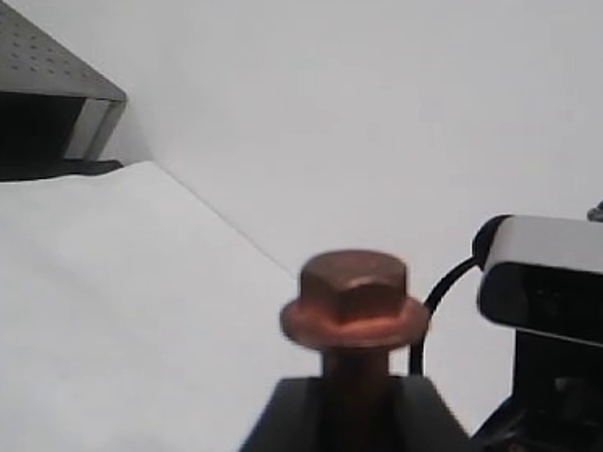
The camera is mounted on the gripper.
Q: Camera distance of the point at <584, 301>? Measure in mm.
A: ~191 millimeters
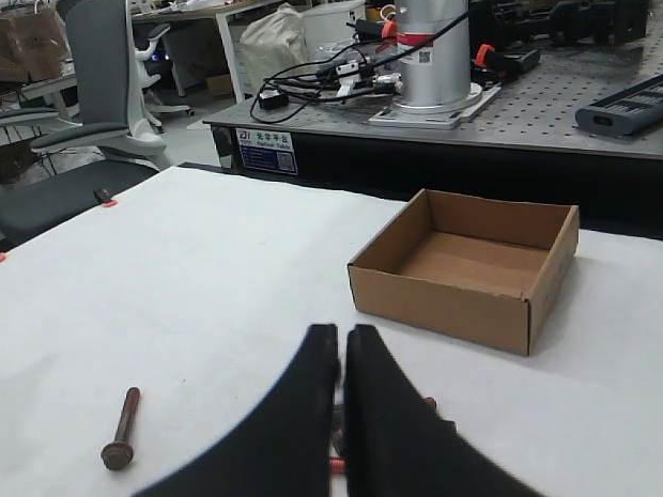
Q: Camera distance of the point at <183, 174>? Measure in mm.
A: ~833 millimeters
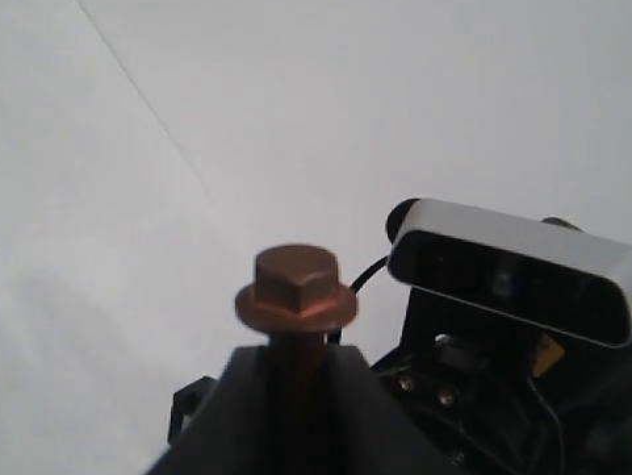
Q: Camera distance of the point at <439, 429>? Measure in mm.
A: ~199 millimeters
